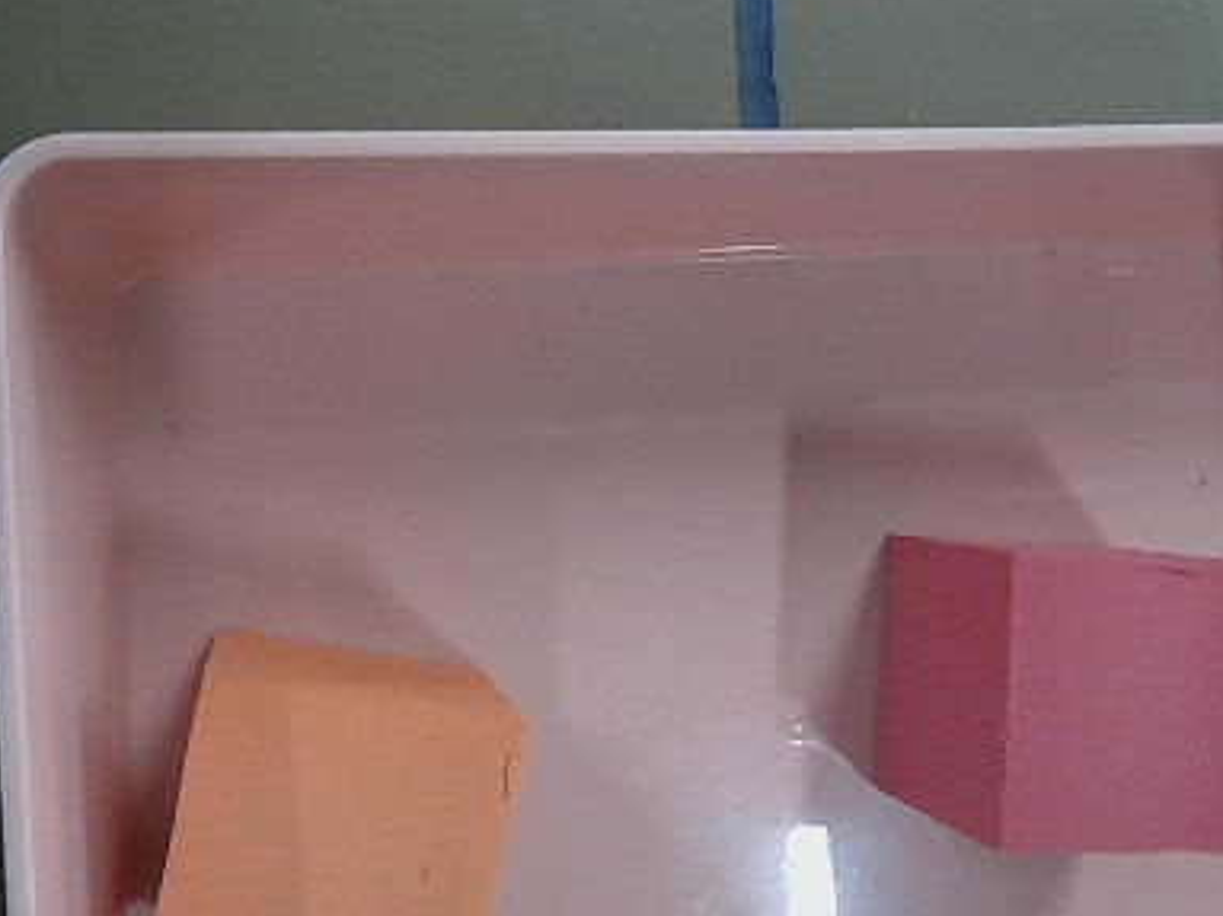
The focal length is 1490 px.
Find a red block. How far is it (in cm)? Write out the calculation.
Position in the image: (1071, 694)
Endpoints: (1068, 850), (1085, 548)
Apparent span = √((1085 − 1068)² + (850 − 548)²) = 302 px
Actual span ≈ 6.1 cm
Depth = focal length × actual span ÷ apparent span = 1490 × 6.1 ÷ 302 = 30.1 cm
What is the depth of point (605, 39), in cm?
35.5
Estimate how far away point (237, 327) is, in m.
0.33
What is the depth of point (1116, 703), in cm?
30.6
